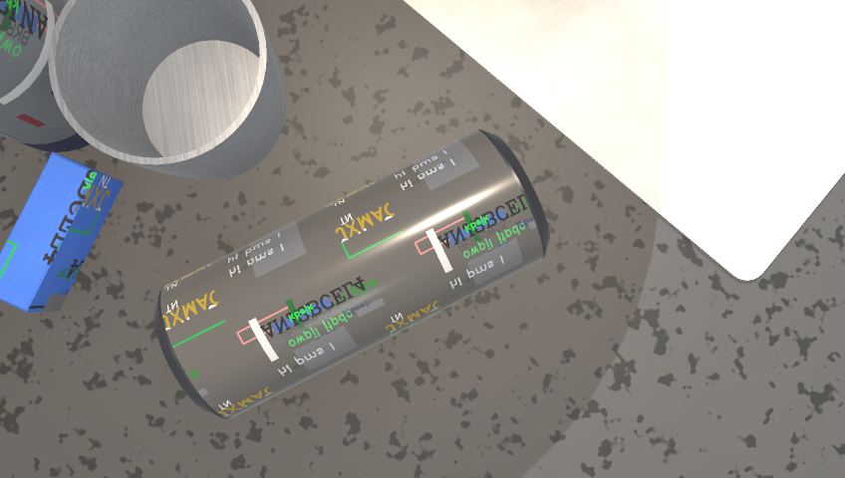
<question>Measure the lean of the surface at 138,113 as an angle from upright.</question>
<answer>9 degrees.</answer>
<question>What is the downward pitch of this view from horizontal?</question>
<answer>85 degrees.</answer>
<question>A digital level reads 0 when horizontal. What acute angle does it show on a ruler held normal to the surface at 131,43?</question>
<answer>6 degrees.</answer>
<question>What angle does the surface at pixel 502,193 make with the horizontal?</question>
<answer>1 degree.</answer>
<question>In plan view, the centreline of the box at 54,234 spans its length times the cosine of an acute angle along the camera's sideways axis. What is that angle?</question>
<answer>65 degrees.</answer>
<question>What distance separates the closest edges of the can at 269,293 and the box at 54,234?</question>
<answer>0.044 meters.</answer>
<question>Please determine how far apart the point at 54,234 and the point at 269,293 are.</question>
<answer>0.093 meters.</answer>
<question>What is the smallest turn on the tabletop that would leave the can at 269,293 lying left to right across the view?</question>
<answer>27 degrees.</answer>
